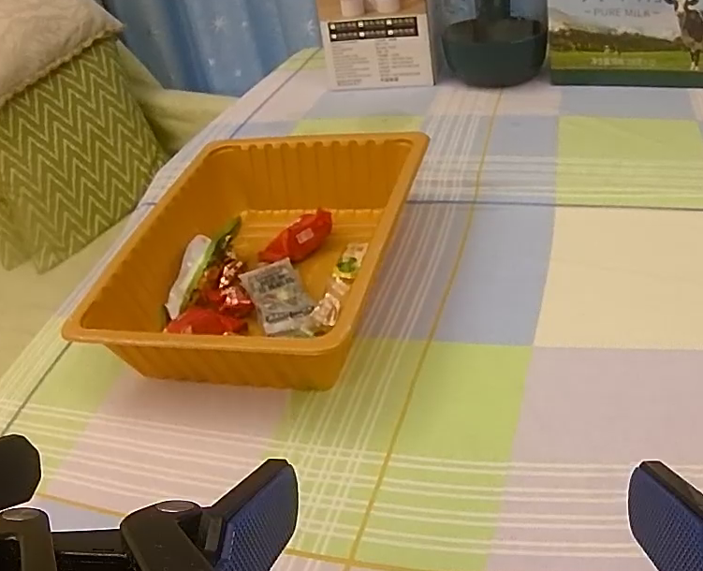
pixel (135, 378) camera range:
20.0 in
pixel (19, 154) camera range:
49.9 in
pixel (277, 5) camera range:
52.4 in
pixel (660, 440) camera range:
14.7 in
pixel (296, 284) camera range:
20.6 in
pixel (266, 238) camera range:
24.5 in
